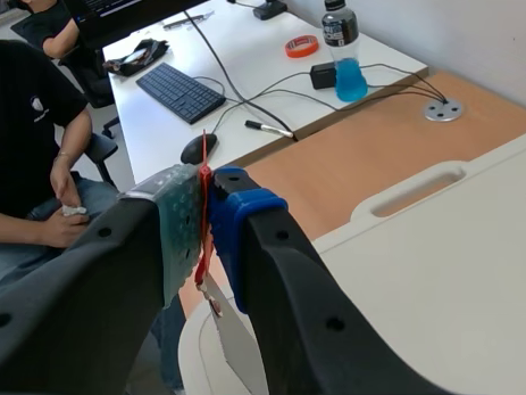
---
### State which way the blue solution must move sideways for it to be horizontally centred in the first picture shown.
left

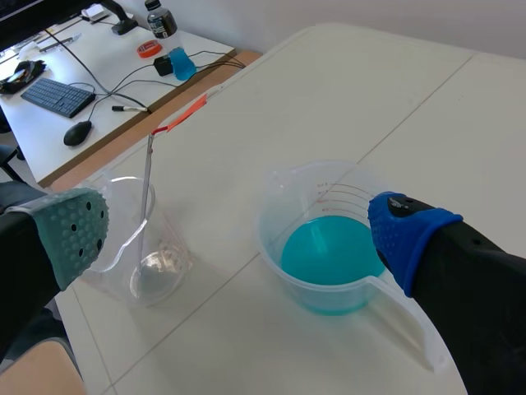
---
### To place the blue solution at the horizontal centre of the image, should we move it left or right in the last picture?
right

